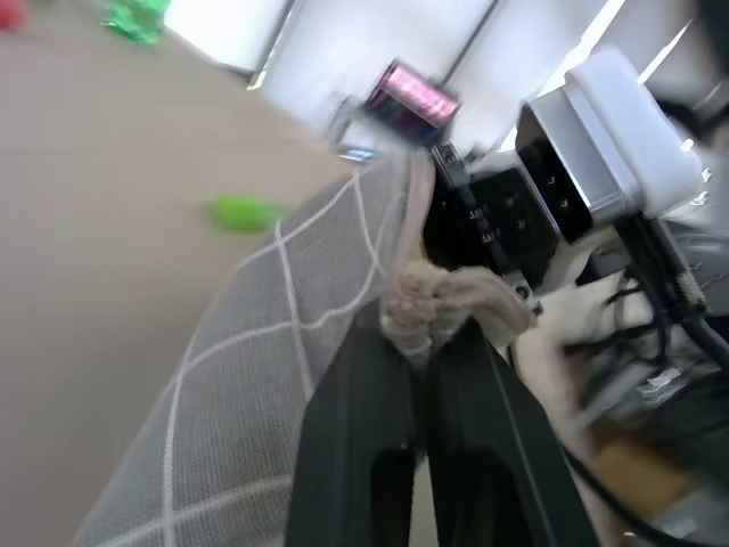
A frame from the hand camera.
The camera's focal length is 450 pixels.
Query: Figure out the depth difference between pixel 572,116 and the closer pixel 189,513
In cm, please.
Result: 3.3
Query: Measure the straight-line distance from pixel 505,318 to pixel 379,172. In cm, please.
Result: 6.4
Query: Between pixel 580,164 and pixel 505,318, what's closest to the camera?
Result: pixel 505,318
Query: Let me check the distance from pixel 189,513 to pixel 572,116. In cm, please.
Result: 12.6
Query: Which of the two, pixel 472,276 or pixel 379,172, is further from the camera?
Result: pixel 379,172
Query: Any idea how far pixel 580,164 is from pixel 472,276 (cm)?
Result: 6.0
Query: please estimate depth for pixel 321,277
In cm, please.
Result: 11.8
